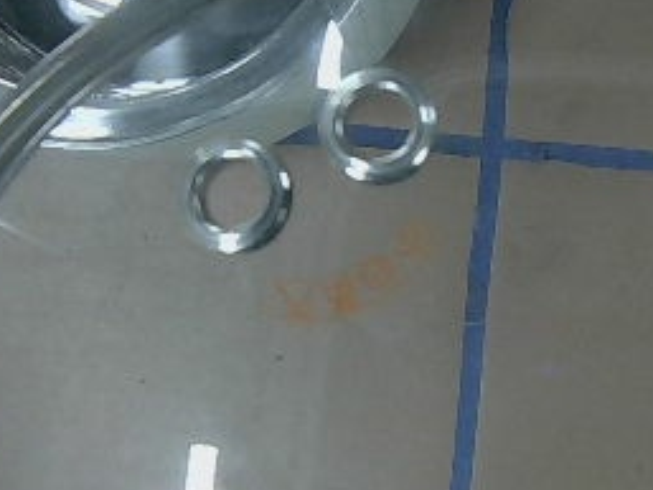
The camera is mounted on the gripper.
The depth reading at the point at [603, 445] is 21.6 in.
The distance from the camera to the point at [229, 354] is 20.2 in.
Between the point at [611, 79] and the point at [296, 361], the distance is 7.5 in.
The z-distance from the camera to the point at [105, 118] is 17.2 in.
